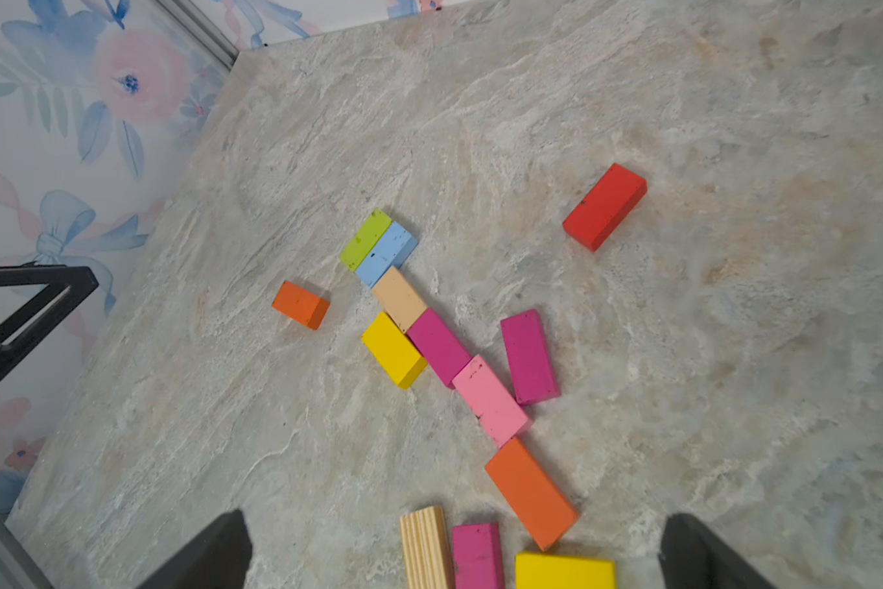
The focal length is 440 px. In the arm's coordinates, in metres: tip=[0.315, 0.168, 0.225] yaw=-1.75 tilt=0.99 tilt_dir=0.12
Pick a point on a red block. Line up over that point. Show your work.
Red block: pixel (605, 207)
Spot straight below the gripper: (609, 530)
Gap right in the image ≈ 0.029 m
Gap up in the image ≈ 0.212 m
Image right, in the arm's axes = (cos(yaw), sin(yaw)) = (cos(-1.75), sin(-1.75)) = (-0.178, -0.984)
Image up, in the arm's axes = (-sin(yaw), cos(yaw)) = (0.984, -0.178)
Move = gap right × image right + gap up × image up = 0.029 × (-0.178, -0.984) + 0.212 × (0.984, -0.178) = (0.203, -0.066) m
Target = tip + move = (0.315, 0.168) + (0.203, -0.066) = (0.518, 0.102) m
Length of the move = √(0.203² + (-0.066)²) = 0.213 m
Lined up to begin with (within 0.02 m)? 0.213 ≥ 0.02, so no
